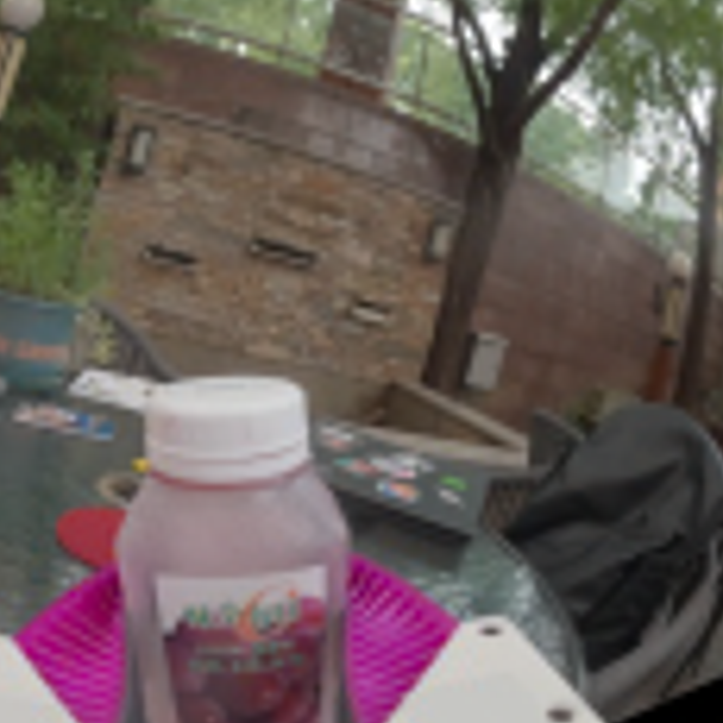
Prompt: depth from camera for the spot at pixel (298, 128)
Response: 132.4 inches

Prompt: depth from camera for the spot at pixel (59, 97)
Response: 93.3 inches

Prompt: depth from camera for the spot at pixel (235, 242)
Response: 130.2 inches

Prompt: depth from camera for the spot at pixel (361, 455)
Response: 26.7 inches

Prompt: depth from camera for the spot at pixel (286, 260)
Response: 137.0 inches

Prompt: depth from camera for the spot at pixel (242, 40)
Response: 120.4 inches

